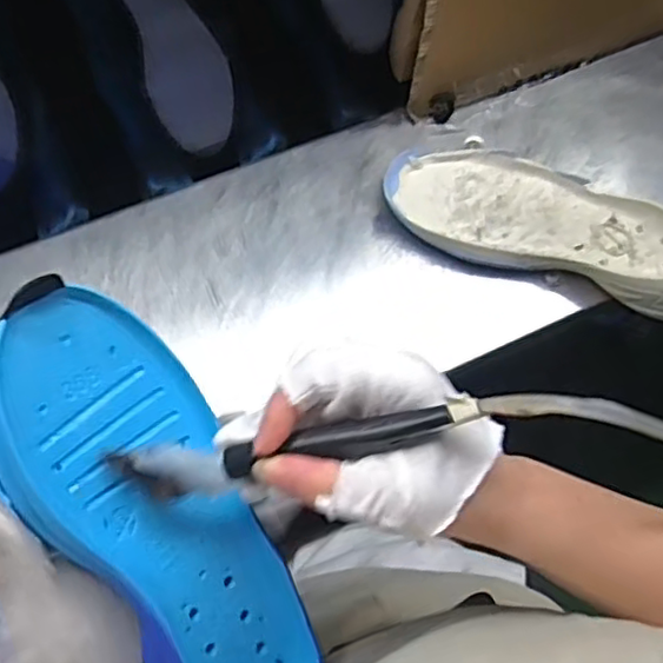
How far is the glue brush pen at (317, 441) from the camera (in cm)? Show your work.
Opposite edges: (112, 467), (482, 412)
True size across the line of sight: about 16.0 cm
Size in pixels = sqrt((482 - 112)^2 + (467 - 412)^2) = 374 px
Focal length: about 740 px
Depth = focal length * true size / size in pixels = 740 * 16.0 / 374 = 31.7 cm
